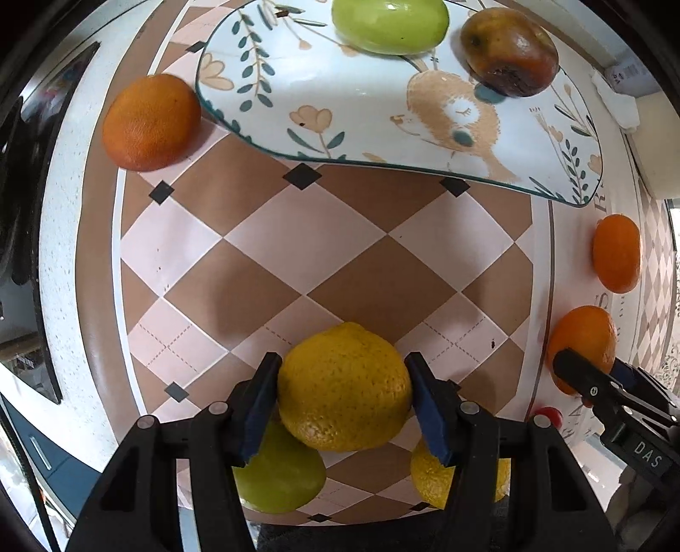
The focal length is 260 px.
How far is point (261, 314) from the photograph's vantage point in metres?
0.127

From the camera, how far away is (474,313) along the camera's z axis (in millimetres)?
136

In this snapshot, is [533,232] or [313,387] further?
[533,232]

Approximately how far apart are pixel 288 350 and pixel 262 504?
8.2 cm

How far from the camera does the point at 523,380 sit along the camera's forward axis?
0.475 feet

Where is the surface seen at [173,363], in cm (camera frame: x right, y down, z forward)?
(-9.9, 4.5, 12.6)

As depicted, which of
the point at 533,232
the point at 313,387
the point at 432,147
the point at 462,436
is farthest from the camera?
the point at 533,232

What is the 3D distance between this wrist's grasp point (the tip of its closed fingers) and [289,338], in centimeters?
2.8

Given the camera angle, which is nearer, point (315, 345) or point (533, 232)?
point (315, 345)

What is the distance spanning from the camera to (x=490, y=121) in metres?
0.116

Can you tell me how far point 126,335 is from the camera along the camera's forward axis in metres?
0.122

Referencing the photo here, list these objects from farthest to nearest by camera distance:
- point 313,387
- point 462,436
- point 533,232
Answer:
point 533,232 > point 313,387 > point 462,436

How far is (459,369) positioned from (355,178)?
0.122 meters

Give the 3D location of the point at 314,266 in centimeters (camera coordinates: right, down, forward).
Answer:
(-1.3, -1.1, 12.6)

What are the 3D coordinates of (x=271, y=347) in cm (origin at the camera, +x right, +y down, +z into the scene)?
(-3.6, 3.1, 12.9)

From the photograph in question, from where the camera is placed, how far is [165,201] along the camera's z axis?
11.6 cm

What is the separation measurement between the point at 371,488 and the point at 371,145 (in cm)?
21.4

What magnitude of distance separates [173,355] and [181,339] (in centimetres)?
1.3

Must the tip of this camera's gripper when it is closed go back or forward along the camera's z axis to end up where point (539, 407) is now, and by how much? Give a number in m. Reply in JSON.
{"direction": "forward", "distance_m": 0.020}

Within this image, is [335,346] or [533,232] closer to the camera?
[335,346]

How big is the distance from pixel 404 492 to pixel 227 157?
251 mm

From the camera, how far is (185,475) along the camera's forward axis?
0.444ft

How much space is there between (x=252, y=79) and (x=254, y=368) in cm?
15.9

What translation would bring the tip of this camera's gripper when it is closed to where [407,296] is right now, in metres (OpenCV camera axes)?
(0.034, -0.030, 0.001)

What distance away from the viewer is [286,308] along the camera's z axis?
128 millimetres

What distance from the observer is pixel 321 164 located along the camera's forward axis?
0.398ft

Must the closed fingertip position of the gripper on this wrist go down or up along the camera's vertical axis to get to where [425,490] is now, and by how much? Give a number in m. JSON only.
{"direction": "down", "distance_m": 0.069}
